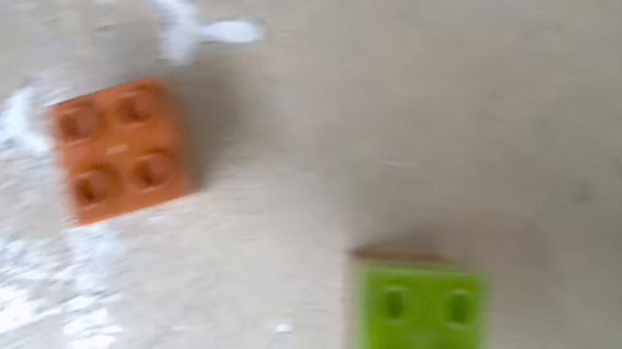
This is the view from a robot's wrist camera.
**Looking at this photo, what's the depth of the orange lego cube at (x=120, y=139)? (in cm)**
17.3

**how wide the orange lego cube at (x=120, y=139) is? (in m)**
0.033

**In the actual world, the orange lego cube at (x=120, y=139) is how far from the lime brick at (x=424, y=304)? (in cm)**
8.8

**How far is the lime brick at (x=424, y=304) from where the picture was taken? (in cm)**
16.7

